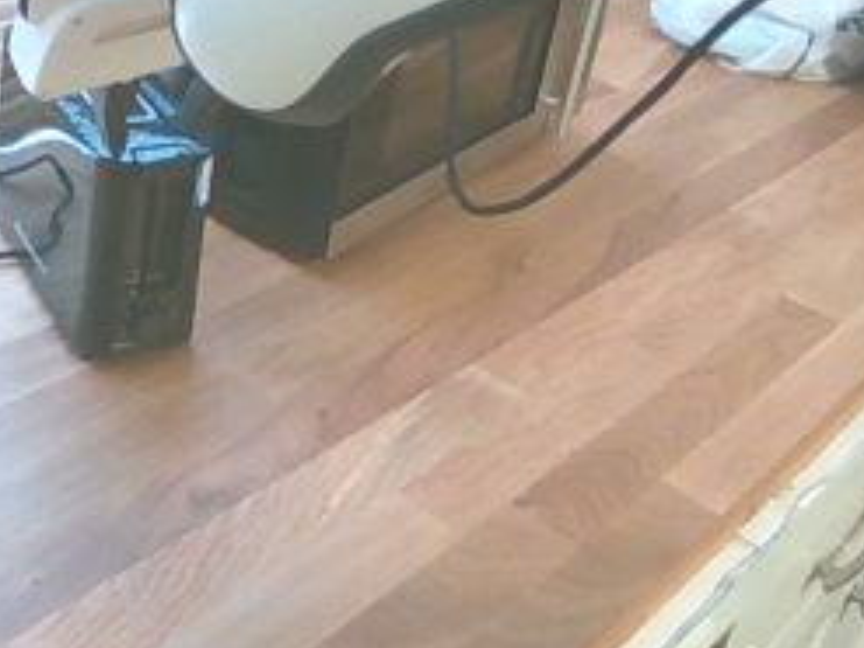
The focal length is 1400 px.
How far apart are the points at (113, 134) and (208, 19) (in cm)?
27.0
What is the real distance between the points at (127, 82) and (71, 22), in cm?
8.7
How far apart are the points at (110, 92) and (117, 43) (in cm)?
5.4
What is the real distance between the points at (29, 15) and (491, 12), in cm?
27.9
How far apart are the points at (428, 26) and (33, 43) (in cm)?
26.3
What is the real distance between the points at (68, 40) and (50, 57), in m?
0.01
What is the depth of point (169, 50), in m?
0.74
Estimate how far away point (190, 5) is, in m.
0.54
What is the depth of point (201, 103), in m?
0.84
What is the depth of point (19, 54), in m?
0.71
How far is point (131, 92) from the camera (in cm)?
76.8
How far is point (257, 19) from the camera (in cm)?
52.6
